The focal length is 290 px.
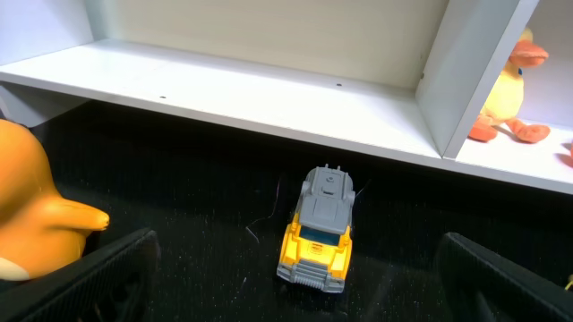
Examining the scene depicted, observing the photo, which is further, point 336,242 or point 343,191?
point 343,191

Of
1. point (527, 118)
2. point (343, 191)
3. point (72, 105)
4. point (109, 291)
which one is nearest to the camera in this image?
point (109, 291)

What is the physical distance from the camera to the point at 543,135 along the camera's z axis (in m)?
0.32

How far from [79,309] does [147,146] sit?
0.39 meters

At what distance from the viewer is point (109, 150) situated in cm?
39.9

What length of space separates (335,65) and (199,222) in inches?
11.81

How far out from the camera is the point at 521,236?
0.34m

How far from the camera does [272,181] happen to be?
38.0cm

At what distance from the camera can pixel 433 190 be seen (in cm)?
39.8

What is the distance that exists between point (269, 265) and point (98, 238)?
0.552ft

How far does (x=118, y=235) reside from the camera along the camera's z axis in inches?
11.18

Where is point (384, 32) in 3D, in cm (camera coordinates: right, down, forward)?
(14.4, -17.9, 39.9)

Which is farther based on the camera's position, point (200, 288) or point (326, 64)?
point (326, 64)

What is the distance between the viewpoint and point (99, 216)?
0.23 metres

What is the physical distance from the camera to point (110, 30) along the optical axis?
0.49 meters

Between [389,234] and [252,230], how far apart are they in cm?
15.1

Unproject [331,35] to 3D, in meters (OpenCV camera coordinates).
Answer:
(0.074, -0.183, 0.417)

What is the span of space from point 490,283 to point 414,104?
1.172ft

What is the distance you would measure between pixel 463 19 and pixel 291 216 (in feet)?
0.91

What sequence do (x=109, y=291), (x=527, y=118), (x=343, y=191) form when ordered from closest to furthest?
(x=109, y=291) < (x=343, y=191) < (x=527, y=118)

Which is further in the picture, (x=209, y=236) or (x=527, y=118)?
(x=527, y=118)

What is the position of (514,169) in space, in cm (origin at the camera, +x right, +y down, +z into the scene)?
(22.8, 0.8, 28.0)

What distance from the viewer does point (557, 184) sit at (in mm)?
268
